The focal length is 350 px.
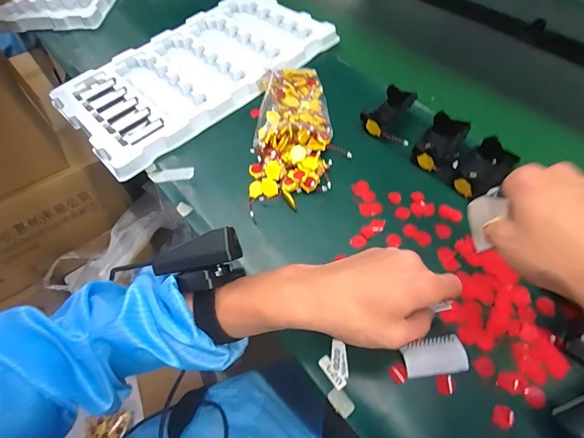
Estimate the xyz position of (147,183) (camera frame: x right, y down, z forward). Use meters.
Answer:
(-0.367, -0.090, 0.880)

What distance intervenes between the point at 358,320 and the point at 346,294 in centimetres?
2.1

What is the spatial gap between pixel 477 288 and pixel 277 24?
569mm

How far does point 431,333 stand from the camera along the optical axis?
0.329 meters

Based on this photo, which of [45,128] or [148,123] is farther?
[45,128]

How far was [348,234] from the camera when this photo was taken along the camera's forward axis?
0.400m

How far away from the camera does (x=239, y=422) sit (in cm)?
45.4

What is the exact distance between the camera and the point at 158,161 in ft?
1.609

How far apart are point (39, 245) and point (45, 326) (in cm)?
67.8

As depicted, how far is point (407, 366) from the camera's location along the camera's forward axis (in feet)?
1.036

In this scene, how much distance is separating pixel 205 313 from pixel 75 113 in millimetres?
429

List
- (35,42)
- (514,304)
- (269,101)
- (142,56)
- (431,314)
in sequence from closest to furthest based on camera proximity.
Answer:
(431,314) → (514,304) → (269,101) → (142,56) → (35,42)

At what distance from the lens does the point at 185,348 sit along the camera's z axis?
0.281 m

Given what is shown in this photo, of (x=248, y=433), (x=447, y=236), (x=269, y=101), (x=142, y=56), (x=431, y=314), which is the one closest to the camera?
(x=431, y=314)

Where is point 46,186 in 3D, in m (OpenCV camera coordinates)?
(-0.541, -0.072, 0.766)

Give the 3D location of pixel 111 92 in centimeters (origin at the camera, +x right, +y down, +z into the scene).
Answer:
(-29.1, -20.4, 55.9)

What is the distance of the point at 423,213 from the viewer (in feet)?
1.331

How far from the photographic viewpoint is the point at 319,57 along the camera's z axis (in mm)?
586

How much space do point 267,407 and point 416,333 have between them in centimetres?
30.1

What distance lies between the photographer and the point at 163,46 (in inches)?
24.73

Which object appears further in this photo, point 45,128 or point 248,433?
point 45,128

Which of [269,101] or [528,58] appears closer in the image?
[269,101]

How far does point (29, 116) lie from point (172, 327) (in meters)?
0.915
